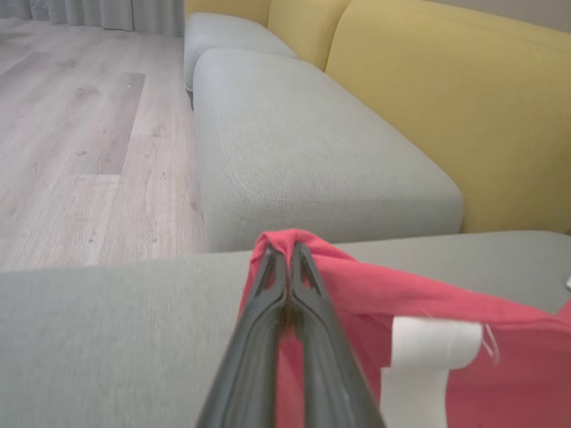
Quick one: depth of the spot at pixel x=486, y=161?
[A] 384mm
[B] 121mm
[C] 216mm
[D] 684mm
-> [D] 684mm
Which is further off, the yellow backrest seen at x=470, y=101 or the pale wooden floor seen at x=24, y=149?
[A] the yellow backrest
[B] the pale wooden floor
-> [B] the pale wooden floor
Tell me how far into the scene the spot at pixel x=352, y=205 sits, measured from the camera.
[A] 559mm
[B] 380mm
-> [A] 559mm
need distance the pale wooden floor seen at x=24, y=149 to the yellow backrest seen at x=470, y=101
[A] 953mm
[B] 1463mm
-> [B] 1463mm
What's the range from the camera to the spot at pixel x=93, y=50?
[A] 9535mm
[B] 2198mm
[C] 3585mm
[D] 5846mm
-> [B] 2198mm
